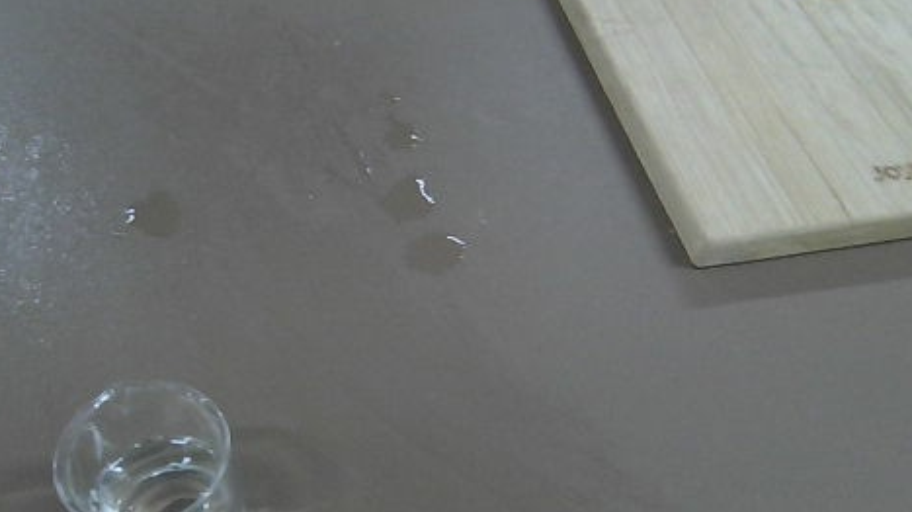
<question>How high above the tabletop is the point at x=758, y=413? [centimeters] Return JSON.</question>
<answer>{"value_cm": 0.0}</answer>
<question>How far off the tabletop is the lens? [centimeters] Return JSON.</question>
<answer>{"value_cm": 28.4}</answer>
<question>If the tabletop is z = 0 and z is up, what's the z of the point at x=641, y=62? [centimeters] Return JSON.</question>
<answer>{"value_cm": 1.6}</answer>
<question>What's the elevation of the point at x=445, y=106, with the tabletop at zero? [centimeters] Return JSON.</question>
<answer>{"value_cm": 0.0}</answer>
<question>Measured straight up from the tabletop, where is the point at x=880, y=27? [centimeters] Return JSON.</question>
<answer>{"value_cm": 1.7}</answer>
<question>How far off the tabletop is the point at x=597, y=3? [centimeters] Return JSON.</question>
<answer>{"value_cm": 1.6}</answer>
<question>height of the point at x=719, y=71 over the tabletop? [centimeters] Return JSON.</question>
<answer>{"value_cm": 1.6}</answer>
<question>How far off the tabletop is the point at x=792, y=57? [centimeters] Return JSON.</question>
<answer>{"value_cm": 1.7}</answer>
